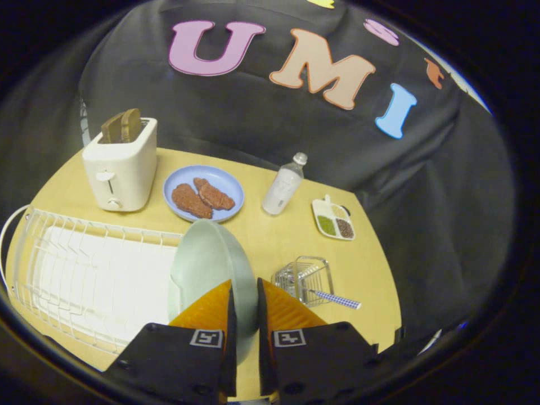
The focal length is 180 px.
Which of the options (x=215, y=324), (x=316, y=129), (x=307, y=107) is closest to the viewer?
(x=215, y=324)

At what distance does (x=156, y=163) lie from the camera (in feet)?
1.424

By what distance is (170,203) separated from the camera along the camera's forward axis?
1.221 ft

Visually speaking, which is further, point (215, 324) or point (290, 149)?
point (290, 149)

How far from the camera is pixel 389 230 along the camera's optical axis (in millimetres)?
911

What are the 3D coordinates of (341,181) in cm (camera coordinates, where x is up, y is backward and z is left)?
(11.1, -79.3, -32.8)

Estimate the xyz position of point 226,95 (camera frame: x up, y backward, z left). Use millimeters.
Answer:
(416, -511, 134)

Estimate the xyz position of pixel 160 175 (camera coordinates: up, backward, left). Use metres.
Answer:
(0.092, -0.448, 0.304)

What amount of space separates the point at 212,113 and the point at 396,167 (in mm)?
840

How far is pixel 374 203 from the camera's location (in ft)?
2.908

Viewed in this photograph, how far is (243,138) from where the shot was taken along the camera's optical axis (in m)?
0.653

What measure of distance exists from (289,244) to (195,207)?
0.241 meters

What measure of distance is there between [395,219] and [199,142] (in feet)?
3.574

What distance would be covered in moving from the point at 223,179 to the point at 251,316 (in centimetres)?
43.8

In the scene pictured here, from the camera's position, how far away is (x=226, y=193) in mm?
462

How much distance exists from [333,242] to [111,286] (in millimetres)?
541

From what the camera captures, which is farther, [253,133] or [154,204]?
[253,133]

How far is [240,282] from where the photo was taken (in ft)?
0.369

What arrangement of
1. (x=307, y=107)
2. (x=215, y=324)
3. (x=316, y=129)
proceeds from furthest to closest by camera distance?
(x=316, y=129), (x=307, y=107), (x=215, y=324)

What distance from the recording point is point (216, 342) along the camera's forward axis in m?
0.055

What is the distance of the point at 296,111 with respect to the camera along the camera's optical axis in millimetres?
574

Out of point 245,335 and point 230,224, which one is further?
point 230,224

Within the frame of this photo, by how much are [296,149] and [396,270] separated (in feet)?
2.956
